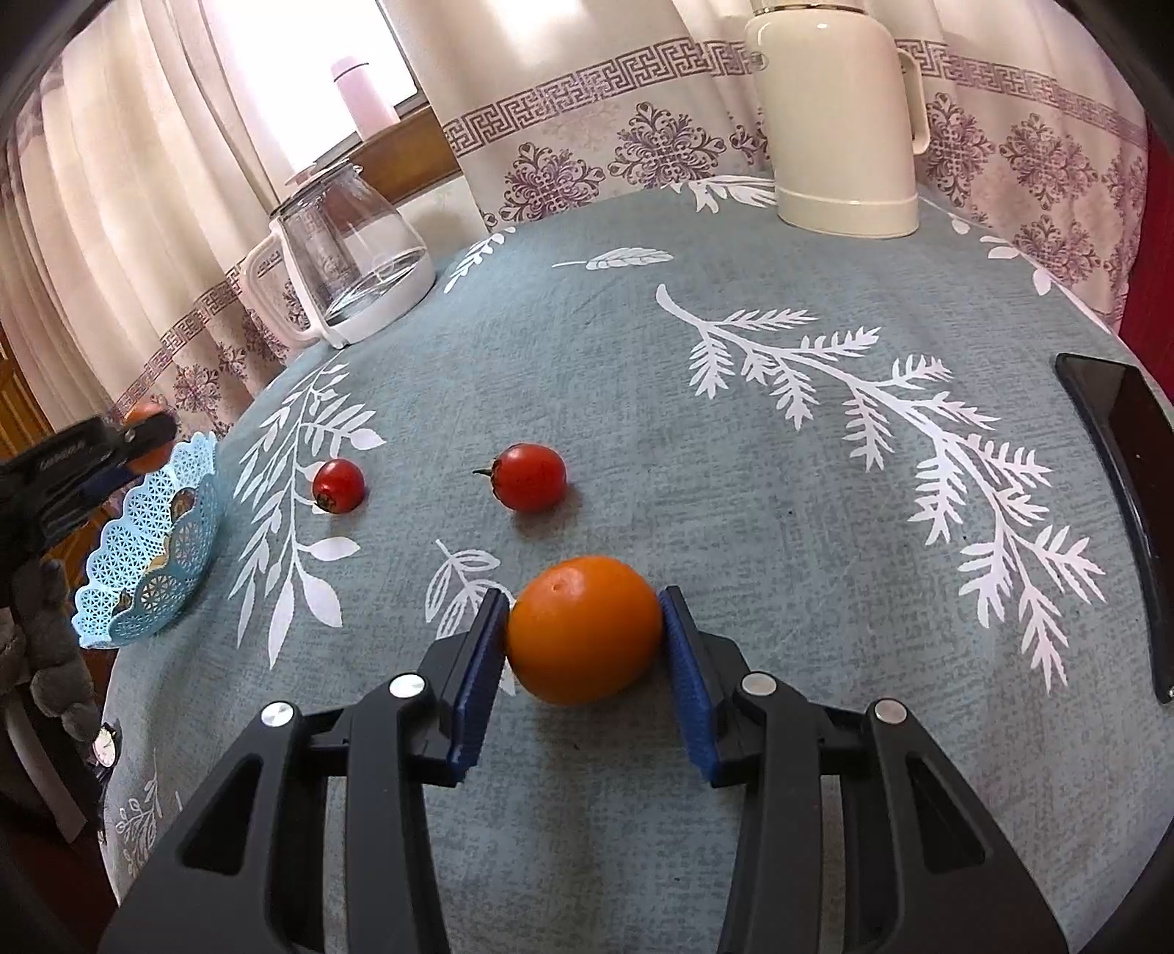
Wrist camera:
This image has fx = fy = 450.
**If depth is the z coordinate along the optical axis, pointing away from the lens, is the depth of the smaller tomato at [340, 488] lower than that of the orange at [585, 624]?**
no

**To get the smaller tomato at [340, 488] out of the picture by the shortest sideways route, do I slide it right or left?**
left

**If the smaller tomato at [340, 488] were put where the orange at [585, 624] is and the orange at [585, 624] where the smaller tomato at [340, 488] is, would the orange at [585, 624] be moving away from the camera?**
yes

**If a scanner bar swept this photo starting at its right side, which would it pass over later, the orange at [585, 624] or the smaller tomato at [340, 488]?**
the smaller tomato

